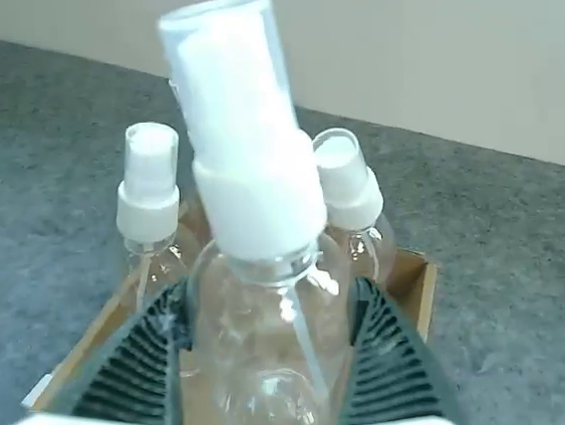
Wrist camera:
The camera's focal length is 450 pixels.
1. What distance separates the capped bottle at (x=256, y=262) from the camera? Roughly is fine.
4 in
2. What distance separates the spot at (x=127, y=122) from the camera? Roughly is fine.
16 in
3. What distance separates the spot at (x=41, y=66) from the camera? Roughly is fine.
18 in
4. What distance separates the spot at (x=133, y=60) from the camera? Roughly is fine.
18 in
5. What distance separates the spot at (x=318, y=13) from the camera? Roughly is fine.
14 in
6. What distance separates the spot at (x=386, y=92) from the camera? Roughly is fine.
15 in
